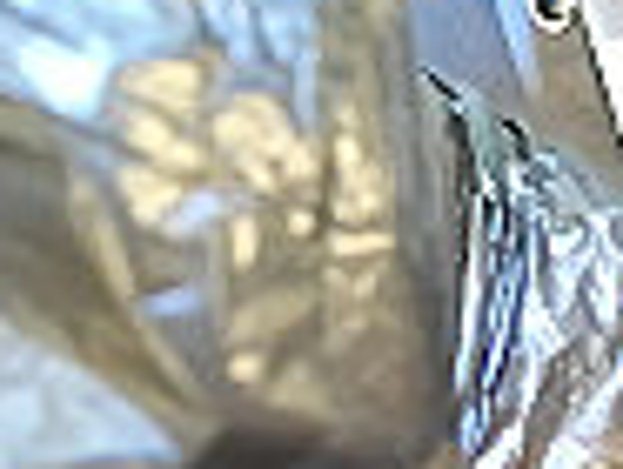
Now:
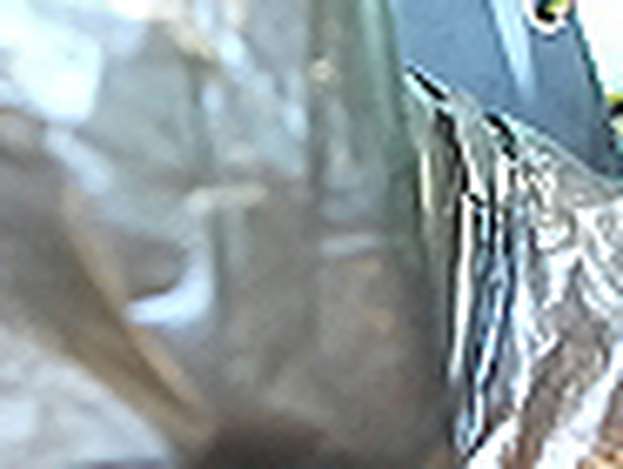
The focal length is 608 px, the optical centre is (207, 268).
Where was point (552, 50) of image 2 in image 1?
[558, 50]
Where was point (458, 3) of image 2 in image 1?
[465, 3]
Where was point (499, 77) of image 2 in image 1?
[505, 76]
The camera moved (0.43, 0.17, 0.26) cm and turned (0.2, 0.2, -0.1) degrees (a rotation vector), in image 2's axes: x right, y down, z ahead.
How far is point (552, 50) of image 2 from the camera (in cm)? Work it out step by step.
In image 1: (558, 50)
Lens distortion: small
Corrected for the turn = (558, 50) rotated by (-0.2, -0.2, 0.1) degrees = (555, 53)
Disparity in x = 555 - 552 = 3 px, too small to triangulate
Estimated depth: about 57.4 cm
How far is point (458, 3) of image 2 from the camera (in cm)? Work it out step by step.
In image 1: (465, 3)
Lens distortion: small
Corrected for the turn = (465, 3) rotated by (-0.2, -0.2, 0.1) degrees = (463, 6)
Disparity in x = 463 - 458 = 5 px, too small to triangulate
Estimated depth: about 54.5 cm
